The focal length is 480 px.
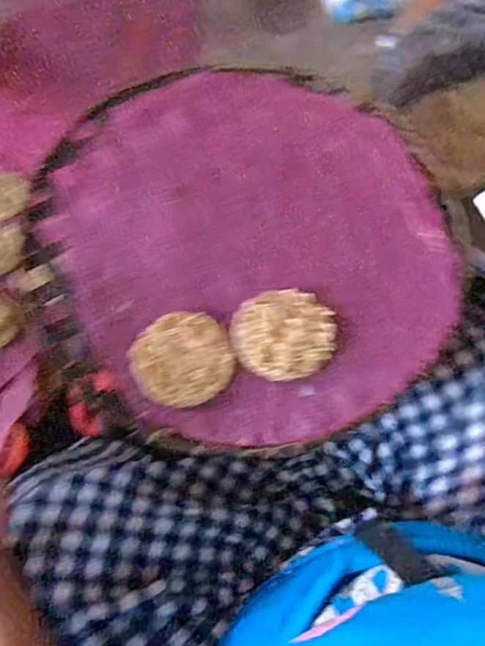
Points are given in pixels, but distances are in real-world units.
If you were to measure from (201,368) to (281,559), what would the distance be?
0.620 ft

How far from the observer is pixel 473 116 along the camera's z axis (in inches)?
25.83

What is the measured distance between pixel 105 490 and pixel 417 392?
0.965ft

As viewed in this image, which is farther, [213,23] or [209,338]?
[213,23]

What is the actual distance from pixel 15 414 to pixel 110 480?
0.732 feet

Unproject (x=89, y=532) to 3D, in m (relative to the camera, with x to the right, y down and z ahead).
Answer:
(-0.118, 0.161, 0.370)

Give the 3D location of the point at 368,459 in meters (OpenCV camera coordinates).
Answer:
(0.120, 0.131, 0.460)

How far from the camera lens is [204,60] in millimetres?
854

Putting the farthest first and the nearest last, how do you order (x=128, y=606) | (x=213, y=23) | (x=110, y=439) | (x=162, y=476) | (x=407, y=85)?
(x=213, y=23) → (x=407, y=85) → (x=110, y=439) → (x=162, y=476) → (x=128, y=606)

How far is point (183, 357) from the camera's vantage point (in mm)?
385

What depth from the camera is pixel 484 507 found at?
0.396 m

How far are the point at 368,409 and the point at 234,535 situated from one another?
0.526 ft

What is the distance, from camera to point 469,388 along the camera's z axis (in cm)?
44.4

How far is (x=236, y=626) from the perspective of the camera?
37.1 cm

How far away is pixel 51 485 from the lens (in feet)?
1.311

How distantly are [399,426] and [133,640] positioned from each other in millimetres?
284

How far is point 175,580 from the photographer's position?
0.380 metres

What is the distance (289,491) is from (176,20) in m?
0.782

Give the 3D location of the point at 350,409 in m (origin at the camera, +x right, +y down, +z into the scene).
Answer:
(0.084, 0.068, 0.375)

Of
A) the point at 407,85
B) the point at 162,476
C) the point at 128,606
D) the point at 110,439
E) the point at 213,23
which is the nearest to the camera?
the point at 128,606

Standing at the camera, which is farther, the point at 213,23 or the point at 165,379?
the point at 213,23

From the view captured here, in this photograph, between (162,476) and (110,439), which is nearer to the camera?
(162,476)

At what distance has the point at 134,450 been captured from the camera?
45.7 centimetres
